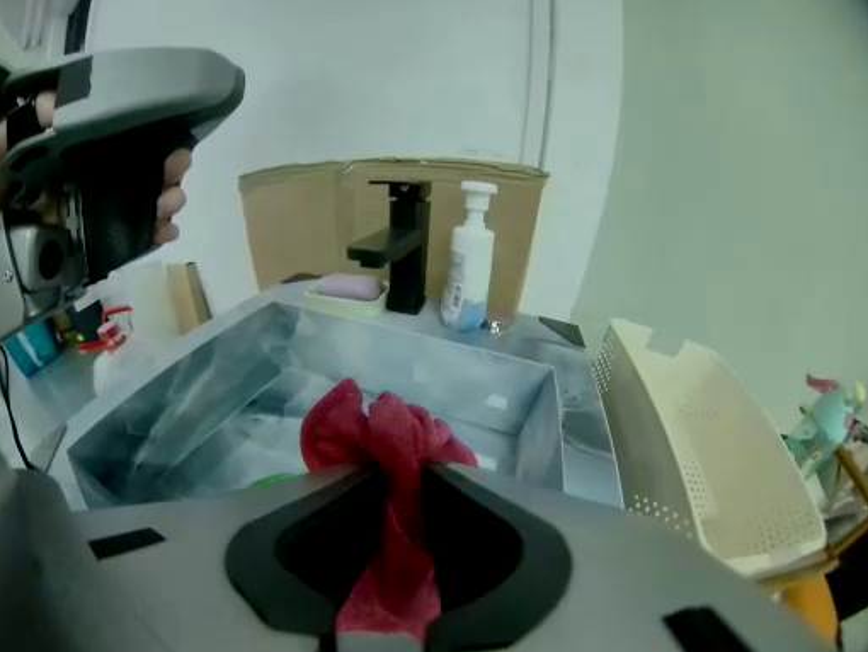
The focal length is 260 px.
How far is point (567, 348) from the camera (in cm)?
29.8
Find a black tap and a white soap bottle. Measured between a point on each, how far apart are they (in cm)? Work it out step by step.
Black tap: pixel (400, 244), depth ≈ 24.2 cm
White soap bottle: pixel (472, 242), depth ≈ 26.0 cm
Offset in the image plane ≈ 7.6 cm
Depth offset = 26.0 - 24.2 = 1.8 cm
Distance = √(offset in the image plane² + depth offset²) = √(7.6² + 1.8²) = 7.8 cm
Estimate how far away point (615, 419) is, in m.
0.263
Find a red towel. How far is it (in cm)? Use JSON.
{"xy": [397, 429], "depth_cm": 10.6}
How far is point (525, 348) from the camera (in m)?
0.296
